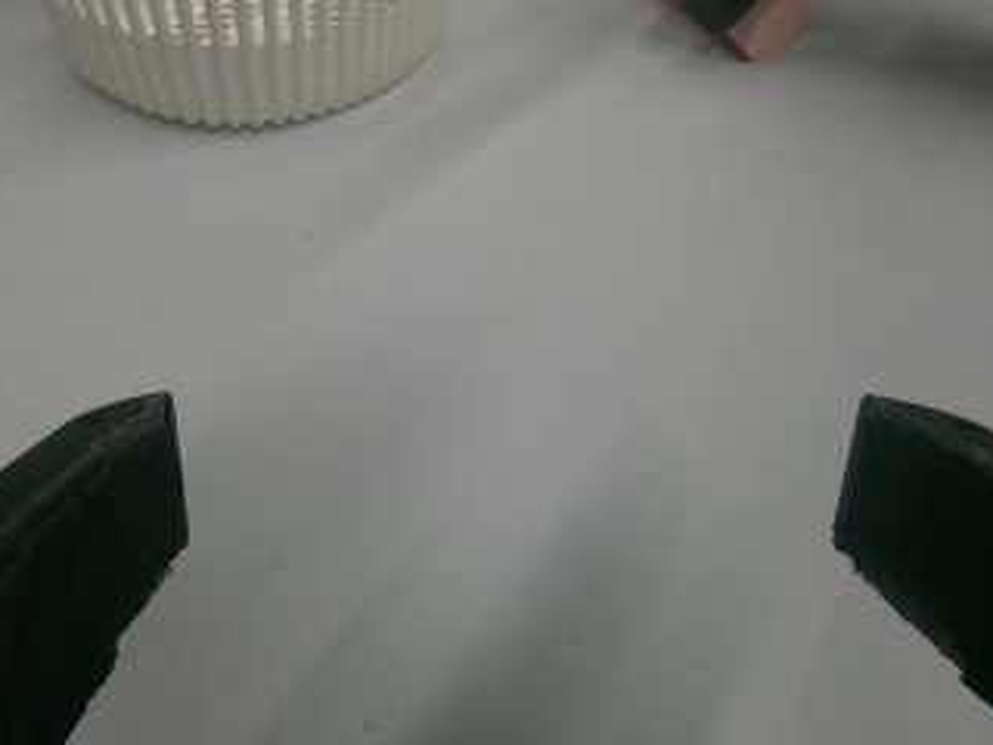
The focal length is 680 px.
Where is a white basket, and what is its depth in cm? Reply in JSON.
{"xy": [283, 60], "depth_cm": 20.9}
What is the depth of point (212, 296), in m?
0.19
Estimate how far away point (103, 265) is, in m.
0.19
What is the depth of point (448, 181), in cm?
22.7
